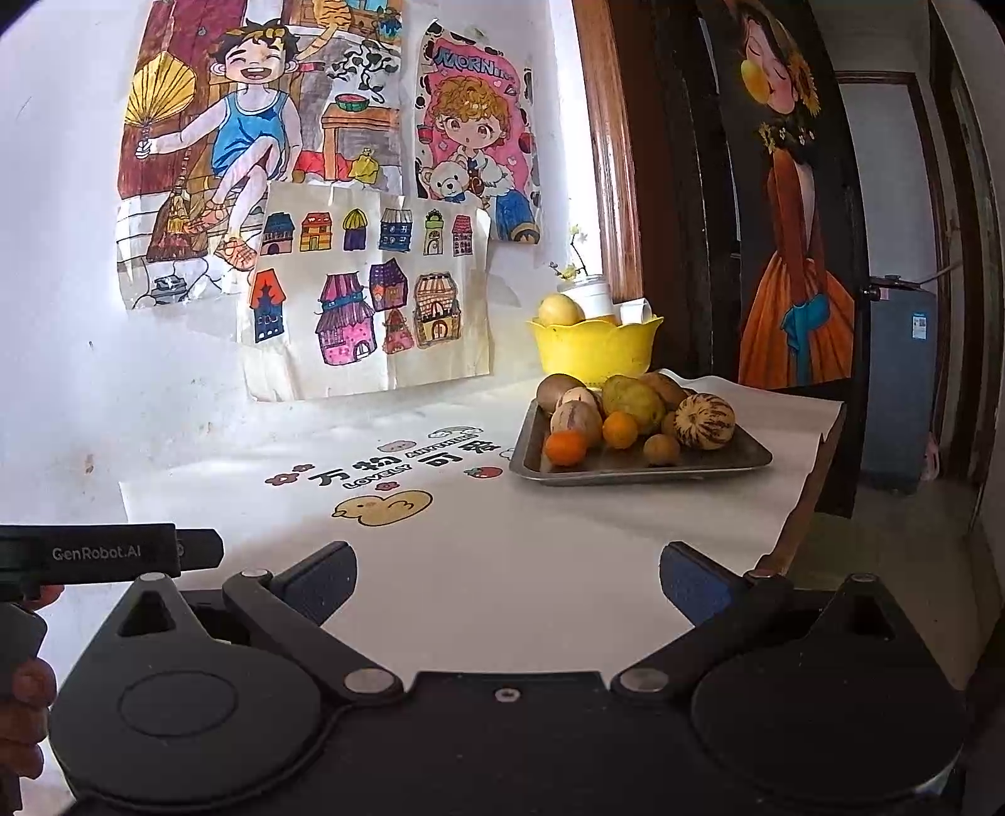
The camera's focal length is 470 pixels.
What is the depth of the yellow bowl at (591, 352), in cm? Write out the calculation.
Physical span: about 16.5 cm
Opposite edges: (540, 355), (651, 351)
Span in pixels = sqrt((651 - 540)^2 + (355 - 351)^2) = 111 px
Distance from the camera = focal length * physical span / span in pixels = 470 * 16.5 / 111 = 69.9 cm
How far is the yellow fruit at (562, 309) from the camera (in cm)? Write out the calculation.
Physical span: about 6.2 cm
Opposite edges: (538, 310), (582, 309)
Span in pixels = sqrt((582 - 538)^2 + (310 - 309)^2) = 44 px
Distance from the camera = focal length * physical span / span in pixels = 470 * 6.2 / 44 = 66.2 cm
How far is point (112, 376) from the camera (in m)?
0.35
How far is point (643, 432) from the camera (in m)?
0.42
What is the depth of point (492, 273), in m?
0.70
